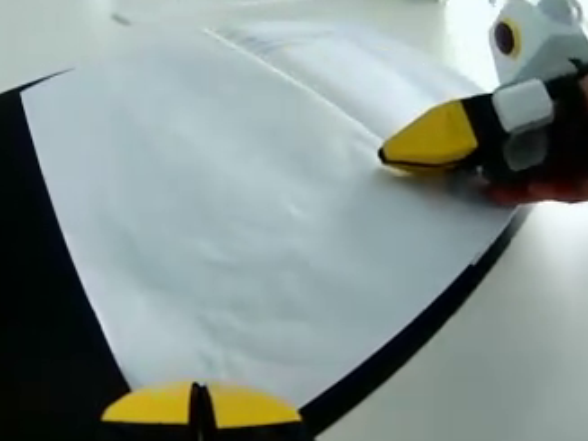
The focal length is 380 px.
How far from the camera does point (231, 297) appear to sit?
0.146 m

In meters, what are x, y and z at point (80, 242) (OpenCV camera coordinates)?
(-0.095, 0.010, 0.150)

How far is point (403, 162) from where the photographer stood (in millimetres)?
192

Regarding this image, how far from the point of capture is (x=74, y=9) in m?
0.400

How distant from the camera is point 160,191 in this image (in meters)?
0.179

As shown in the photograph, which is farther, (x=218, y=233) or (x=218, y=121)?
(x=218, y=121)

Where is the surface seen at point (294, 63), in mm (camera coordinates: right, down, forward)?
(4, -125, 288)

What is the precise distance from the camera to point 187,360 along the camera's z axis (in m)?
0.125

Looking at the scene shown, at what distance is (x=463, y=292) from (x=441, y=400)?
5.6 cm

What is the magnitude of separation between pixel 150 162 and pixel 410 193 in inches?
5.67

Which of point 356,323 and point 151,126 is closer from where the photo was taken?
point 356,323

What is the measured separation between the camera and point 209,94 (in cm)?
24.8

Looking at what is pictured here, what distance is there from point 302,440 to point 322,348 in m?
0.061

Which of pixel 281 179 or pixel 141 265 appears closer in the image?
pixel 141 265

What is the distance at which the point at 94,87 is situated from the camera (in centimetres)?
24.5

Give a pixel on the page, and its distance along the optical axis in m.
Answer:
(213, 191), 0.184 m

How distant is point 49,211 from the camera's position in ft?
0.524

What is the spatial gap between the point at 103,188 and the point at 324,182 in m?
0.116
